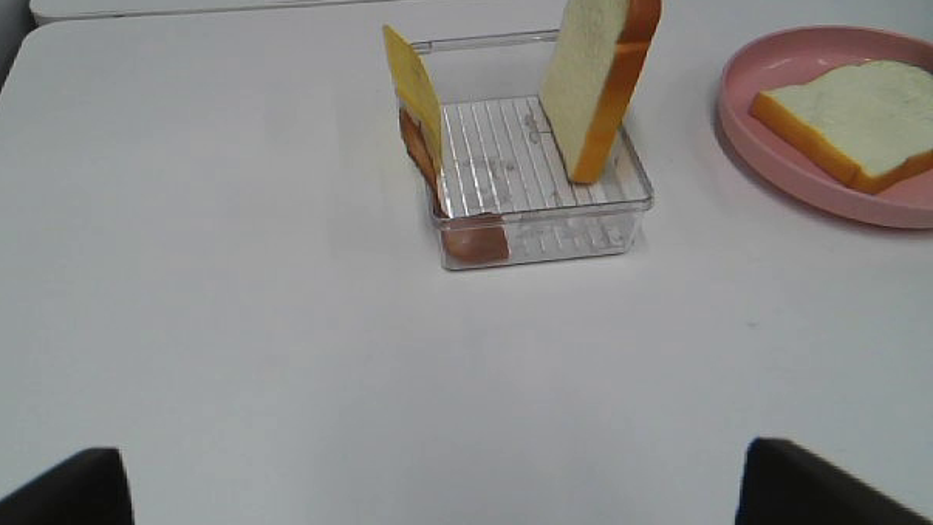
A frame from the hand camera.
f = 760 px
planar end effector move to the slice @ (611, 16): 11.3 cm to the right, then 6.6 cm up
the slice @ (611, 16) forward separation from the gripper tips along the approach axis: 39.2 cm
